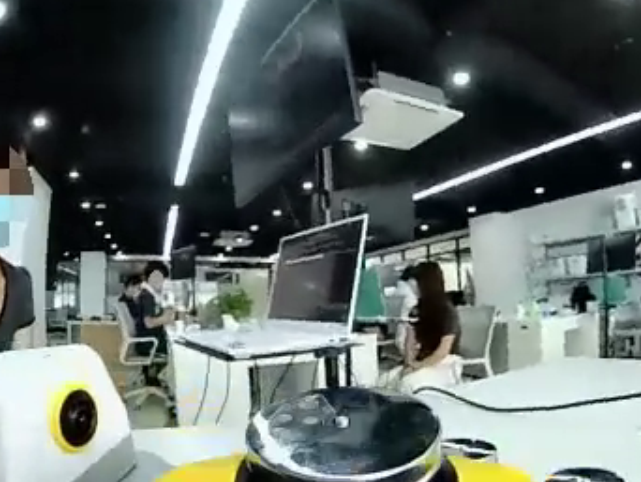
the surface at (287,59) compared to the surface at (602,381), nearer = The surface at (602,381).
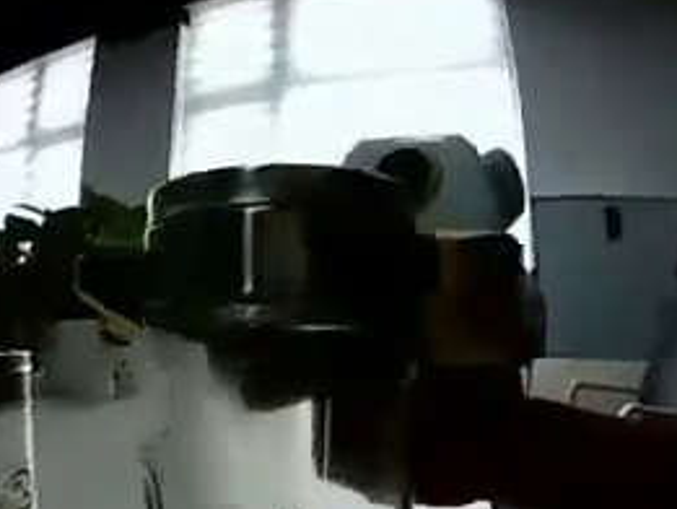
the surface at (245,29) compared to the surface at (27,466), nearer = The surface at (27,466).
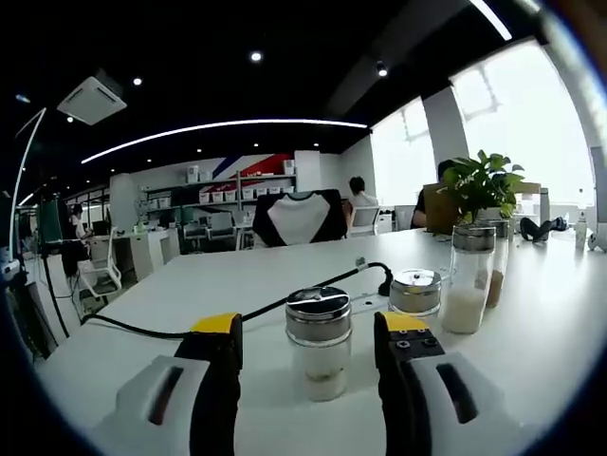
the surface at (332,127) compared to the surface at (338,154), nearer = The surface at (332,127).
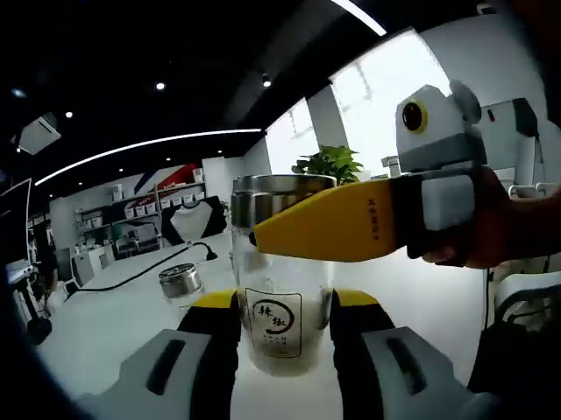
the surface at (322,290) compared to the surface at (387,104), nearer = The surface at (322,290).
